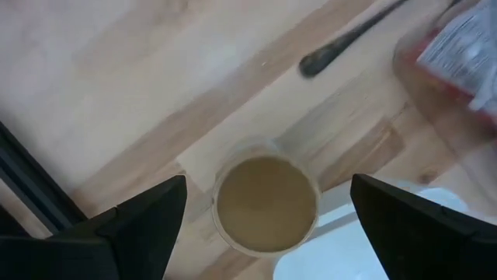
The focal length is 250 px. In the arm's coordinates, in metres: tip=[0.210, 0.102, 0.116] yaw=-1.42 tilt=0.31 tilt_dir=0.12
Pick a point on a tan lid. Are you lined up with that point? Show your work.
Tan lid: at (266, 204)
Going straight down, the gripper lands at: (268, 176)
Offset right in the image ≈ 0.000 m
Offset up in the image ≈ -0.016 m
Image right, in the arm's axes = (cos(yaw), sin(yaw)) = (cos(-1.42), sin(-1.42)) = (0.150, -0.989)
Image up, in the arm's axes = (-sin(yaw), cos(yaw)) = (0.989, 0.150)
Move = offset right · image right + offset up · image up = 0.000 · (0.150, -0.989) + (-0.016) · (0.989, 0.150) = (-0.016, -0.002) m
Goal = tip + move = (0.210, 0.102) + (-0.016, -0.002) = (0.194, 0.100) m
Length of the move = √((-0.016)² + (-0.002)²) = 0.016 m
Lined up (within 0.02 m)? 0.016 < 0.02, so yes
